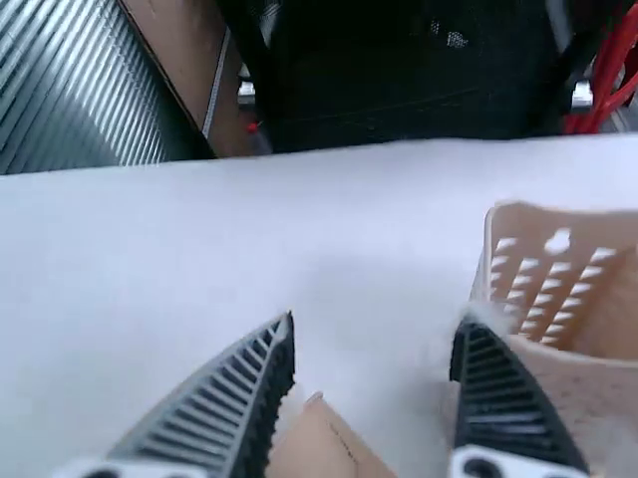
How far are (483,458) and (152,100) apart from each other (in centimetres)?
120.7

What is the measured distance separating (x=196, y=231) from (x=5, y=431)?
21.3 cm

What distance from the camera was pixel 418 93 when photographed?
1.961 ft

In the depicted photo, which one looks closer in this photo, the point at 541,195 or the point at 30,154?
the point at 541,195

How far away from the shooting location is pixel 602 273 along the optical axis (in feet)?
0.759

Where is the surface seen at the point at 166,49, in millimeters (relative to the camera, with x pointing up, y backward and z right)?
(454, -1074, -360)

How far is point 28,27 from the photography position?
79.4cm

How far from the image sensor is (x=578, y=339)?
27.4 cm

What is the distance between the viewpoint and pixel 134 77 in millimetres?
1062

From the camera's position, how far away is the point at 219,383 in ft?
0.319

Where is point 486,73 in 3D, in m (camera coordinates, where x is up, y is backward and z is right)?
(0.216, -0.584, 0.217)

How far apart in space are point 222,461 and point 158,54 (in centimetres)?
114.9

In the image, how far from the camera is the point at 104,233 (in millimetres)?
432

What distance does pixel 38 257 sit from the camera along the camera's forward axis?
424mm

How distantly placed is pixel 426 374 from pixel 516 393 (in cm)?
25.1

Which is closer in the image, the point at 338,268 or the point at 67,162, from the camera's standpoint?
the point at 338,268

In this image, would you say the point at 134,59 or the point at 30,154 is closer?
the point at 30,154
